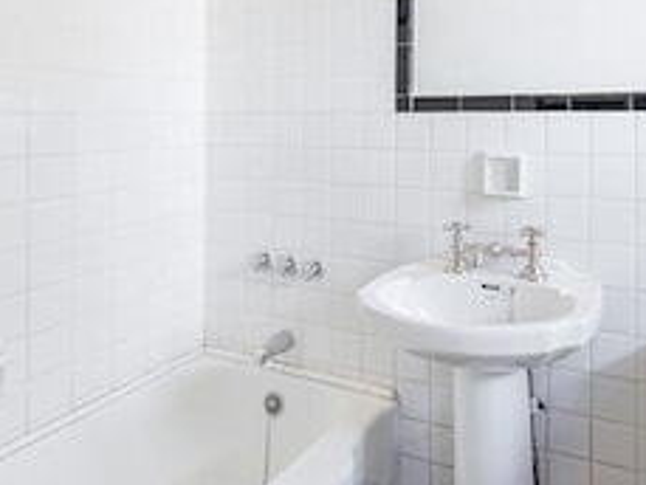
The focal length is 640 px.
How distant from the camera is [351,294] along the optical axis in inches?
77.8

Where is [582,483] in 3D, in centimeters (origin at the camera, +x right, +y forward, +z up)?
(68, 174, -59)

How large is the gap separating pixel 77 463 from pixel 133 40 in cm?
115

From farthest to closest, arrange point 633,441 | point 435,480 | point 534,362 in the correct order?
point 435,480 > point 633,441 > point 534,362

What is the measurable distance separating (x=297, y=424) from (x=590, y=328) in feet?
3.32

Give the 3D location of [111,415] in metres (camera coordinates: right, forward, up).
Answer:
(-0.56, 1.95, -0.44)

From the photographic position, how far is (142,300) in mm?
2045

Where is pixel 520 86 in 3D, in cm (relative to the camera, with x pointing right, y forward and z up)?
(53, 161, 43)

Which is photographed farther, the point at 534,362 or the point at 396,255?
the point at 396,255

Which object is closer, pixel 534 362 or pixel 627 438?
pixel 534 362

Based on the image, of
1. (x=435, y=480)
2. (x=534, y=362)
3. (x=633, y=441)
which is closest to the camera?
(x=534, y=362)

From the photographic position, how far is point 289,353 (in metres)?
2.14

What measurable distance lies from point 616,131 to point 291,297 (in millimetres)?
1092

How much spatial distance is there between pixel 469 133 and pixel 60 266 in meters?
1.14

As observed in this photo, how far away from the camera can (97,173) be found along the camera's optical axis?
1838mm

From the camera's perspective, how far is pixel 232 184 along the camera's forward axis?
2.14 m

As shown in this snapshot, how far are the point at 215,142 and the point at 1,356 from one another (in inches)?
34.0

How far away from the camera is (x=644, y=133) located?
1.47m

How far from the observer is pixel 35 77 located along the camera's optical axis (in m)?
1.63

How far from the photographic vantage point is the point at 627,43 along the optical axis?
1.46m

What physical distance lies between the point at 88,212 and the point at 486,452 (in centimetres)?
119

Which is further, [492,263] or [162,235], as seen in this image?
[162,235]

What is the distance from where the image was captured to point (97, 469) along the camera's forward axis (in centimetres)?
192
